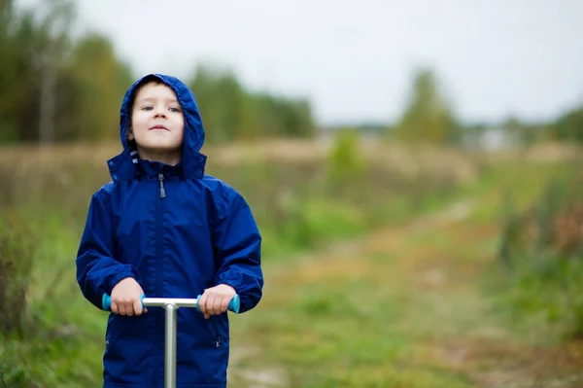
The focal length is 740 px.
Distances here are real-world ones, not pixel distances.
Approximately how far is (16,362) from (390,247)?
9.88 meters

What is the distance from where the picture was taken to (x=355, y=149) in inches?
782

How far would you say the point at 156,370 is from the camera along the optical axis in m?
2.60

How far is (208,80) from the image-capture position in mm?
22578

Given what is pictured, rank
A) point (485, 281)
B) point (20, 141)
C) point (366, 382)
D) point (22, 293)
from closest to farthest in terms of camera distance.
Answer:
point (22, 293) → point (366, 382) → point (485, 281) → point (20, 141)

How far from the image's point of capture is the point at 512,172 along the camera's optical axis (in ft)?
56.6

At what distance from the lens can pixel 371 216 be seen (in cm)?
1750

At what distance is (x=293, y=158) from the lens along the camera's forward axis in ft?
68.4

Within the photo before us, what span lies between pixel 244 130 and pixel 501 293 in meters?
17.4

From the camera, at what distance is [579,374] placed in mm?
5051

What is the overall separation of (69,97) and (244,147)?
13.9 feet

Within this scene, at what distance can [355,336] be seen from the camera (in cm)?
659

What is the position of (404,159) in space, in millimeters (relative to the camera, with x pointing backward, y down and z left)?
(-26188, -1201, -3997)

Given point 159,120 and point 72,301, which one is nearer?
point 159,120

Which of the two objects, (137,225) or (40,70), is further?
(40,70)

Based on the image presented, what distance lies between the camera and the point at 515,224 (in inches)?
366

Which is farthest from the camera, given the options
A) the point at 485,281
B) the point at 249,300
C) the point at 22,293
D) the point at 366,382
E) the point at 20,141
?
the point at 20,141

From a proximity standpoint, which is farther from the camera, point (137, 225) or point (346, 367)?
point (346, 367)

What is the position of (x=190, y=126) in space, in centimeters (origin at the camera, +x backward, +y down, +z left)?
(-277, -25, 37)

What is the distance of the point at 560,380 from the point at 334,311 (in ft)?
9.68

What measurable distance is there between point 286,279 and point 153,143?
23.5 feet

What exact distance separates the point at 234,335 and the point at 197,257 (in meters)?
4.15

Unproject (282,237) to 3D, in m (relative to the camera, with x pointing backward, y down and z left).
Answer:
(-12.88, 0.76, 0.16)
